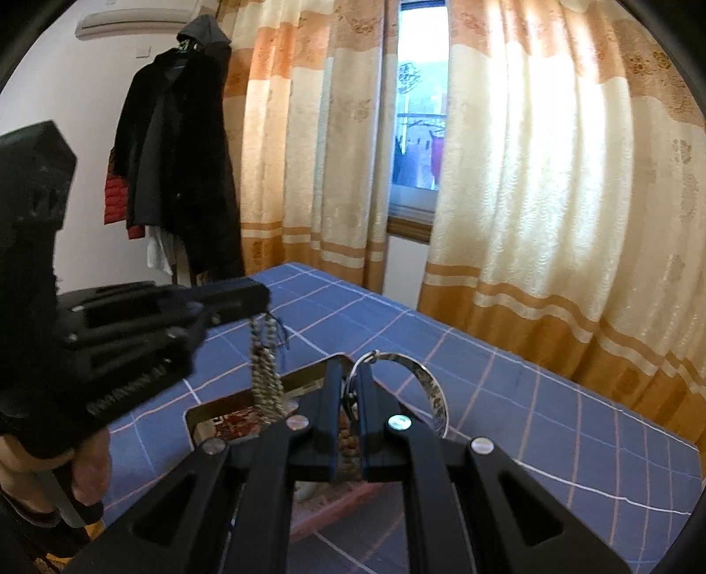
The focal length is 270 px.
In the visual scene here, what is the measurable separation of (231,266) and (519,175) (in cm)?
112.6

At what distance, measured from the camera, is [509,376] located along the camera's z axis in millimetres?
344

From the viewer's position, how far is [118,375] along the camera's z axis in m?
0.06

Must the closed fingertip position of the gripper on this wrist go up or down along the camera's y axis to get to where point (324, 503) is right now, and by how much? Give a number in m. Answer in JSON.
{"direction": "down", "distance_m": 0.142}

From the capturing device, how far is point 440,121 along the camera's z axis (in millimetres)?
778

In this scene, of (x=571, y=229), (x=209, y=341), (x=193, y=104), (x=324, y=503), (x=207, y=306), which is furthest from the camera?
(x=193, y=104)

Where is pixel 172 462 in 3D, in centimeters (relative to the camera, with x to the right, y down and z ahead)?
(-17.5, 16.3, 19.8)

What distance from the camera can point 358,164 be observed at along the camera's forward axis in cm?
73.1

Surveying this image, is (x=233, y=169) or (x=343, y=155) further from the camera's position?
(x=233, y=169)

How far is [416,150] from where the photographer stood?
883mm

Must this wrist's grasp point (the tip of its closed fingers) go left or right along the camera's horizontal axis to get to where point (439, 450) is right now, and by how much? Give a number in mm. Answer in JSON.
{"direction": "right", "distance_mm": 26}

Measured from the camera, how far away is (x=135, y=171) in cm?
67.0

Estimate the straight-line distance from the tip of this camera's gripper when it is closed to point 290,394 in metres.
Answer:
0.19

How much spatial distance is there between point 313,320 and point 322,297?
0.09 metres

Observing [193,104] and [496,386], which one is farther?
[193,104]

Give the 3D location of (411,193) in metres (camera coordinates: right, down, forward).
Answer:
(0.241, -0.388, 0.894)

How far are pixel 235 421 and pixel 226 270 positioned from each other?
989mm

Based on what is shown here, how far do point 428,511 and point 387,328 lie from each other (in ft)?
1.33

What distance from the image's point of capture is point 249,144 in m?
0.96

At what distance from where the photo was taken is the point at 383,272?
0.99 m

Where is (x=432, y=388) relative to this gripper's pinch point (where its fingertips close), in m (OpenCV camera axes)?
(0.051, 0.015, 0.020)

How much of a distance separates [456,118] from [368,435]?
75.9 centimetres

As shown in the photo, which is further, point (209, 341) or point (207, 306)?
point (209, 341)

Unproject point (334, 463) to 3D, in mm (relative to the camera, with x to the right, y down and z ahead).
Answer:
(-3, 48, 70)

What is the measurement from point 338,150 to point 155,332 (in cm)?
81.4

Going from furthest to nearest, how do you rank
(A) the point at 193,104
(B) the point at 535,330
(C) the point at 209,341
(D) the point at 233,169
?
(D) the point at 233,169
(A) the point at 193,104
(B) the point at 535,330
(C) the point at 209,341

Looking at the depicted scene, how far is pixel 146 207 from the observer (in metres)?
0.74
